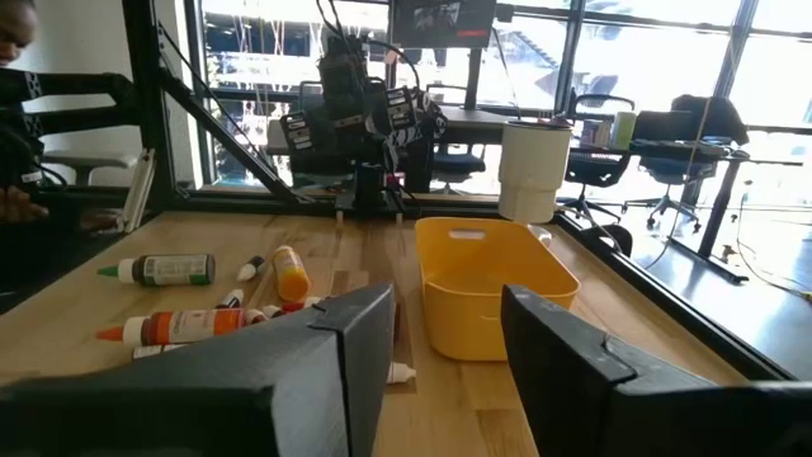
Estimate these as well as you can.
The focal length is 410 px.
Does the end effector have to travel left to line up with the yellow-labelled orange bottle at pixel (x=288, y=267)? Yes.
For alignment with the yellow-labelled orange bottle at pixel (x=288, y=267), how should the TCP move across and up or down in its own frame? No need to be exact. Move the gripper 6 in to the left and 6 in down.
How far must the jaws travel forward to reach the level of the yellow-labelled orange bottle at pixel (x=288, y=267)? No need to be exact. 13 in from the fingertips.
